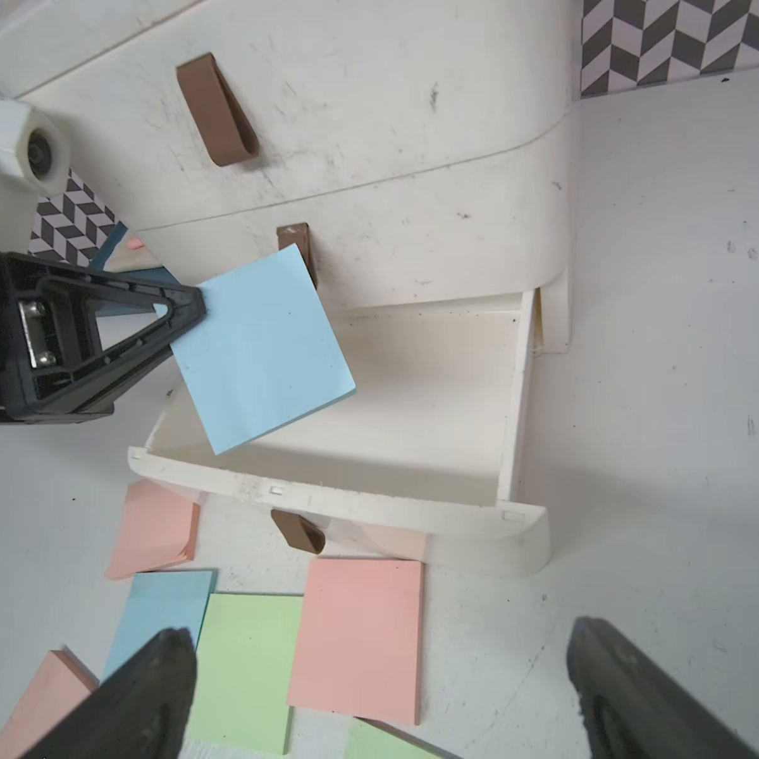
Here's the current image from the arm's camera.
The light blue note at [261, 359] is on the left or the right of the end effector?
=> From what I can see, left.
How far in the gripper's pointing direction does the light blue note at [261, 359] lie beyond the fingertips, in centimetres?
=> About 13.7 cm along the axis.
